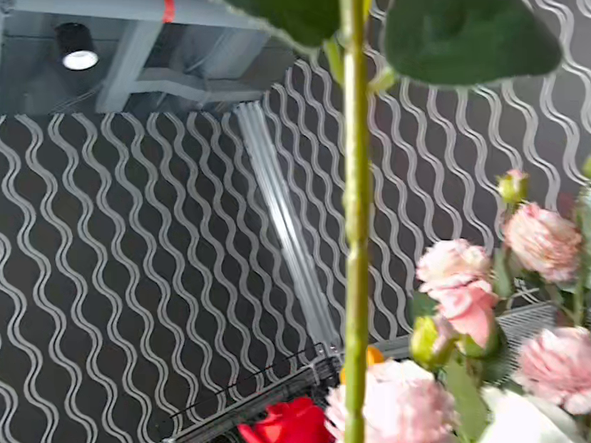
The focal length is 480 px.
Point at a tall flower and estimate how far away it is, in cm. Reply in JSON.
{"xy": [542, 234], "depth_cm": 42.3}
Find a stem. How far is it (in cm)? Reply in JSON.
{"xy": [356, 18], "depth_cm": 7.2}
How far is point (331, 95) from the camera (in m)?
0.892
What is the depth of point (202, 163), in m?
0.945
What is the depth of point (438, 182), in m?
0.762
